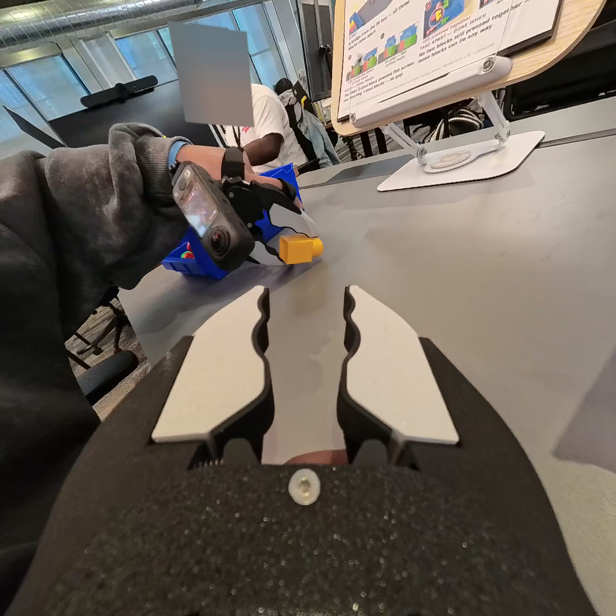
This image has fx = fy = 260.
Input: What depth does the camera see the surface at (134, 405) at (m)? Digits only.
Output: 0.068
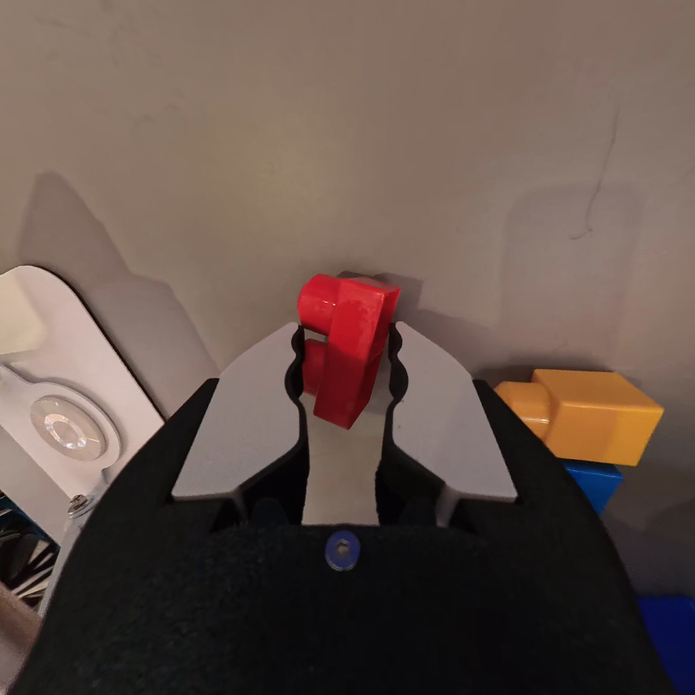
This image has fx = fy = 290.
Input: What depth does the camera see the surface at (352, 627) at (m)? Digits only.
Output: 0.041
